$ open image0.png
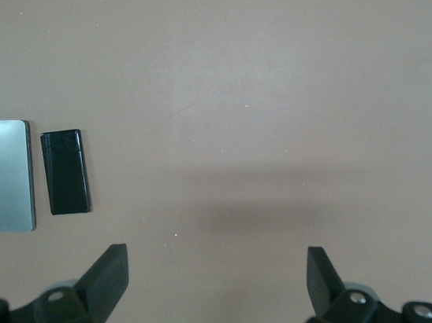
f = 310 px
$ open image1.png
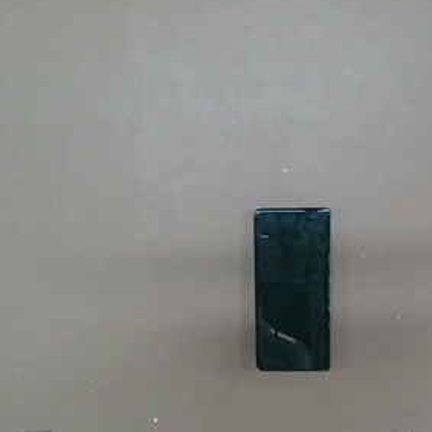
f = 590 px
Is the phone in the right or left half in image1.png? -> right
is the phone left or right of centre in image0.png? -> left
